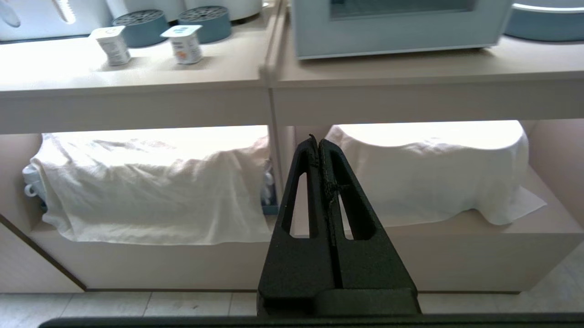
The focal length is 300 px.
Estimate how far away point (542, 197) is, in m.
0.93
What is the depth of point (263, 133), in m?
0.87
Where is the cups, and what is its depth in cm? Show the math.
Position in the image: (185, 43)
Edges: (181, 25), (181, 64)
Size in the image = 64 − 25 = 39 px
Actual size ≈ 7.3 cm
Distance from the camera = focal length × actual size ÷ size in the image = 300 × 7.3 ÷ 39 = 56.2 cm
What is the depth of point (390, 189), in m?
0.86
